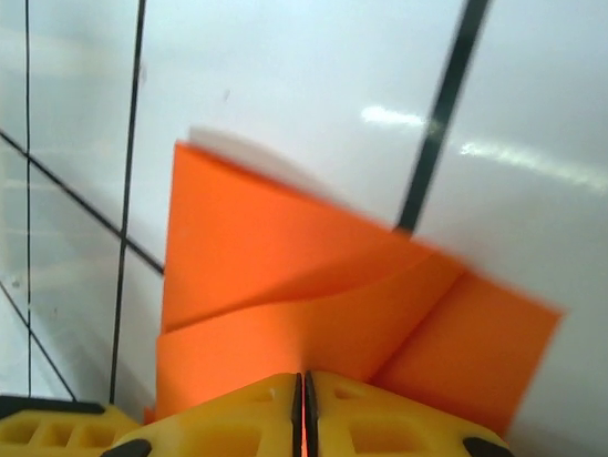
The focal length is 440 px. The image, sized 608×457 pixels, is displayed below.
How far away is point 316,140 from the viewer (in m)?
0.09

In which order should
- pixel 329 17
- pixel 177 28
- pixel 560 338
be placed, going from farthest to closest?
1. pixel 177 28
2. pixel 329 17
3. pixel 560 338

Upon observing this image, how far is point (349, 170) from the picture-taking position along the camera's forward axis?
3.32 inches

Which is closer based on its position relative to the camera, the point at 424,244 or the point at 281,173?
the point at 424,244

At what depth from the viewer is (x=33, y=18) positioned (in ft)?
0.60

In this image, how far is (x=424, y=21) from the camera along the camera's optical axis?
0.07 metres

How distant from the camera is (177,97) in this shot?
120 mm

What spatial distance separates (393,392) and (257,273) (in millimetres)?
40

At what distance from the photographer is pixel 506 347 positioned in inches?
2.68

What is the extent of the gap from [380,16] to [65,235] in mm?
167

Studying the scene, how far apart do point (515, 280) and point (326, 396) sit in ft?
0.12

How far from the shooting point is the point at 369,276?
8.3 centimetres

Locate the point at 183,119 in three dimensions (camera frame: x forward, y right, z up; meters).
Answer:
(0.119, -0.033, 0.030)

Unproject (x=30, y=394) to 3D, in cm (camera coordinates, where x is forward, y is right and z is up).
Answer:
(26.1, -16.7, -10.1)

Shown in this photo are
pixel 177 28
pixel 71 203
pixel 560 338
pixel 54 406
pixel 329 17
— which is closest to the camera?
pixel 560 338

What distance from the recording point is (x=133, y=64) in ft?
0.44

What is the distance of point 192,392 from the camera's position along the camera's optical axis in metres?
0.13

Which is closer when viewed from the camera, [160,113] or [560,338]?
[560,338]

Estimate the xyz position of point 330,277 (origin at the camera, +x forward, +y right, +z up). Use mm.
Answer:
(89, 5, -10)

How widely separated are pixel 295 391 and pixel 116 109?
4.42 inches

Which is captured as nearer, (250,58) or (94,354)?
(250,58)

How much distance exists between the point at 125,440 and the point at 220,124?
0.239 ft

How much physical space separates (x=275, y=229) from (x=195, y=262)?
0.03 meters
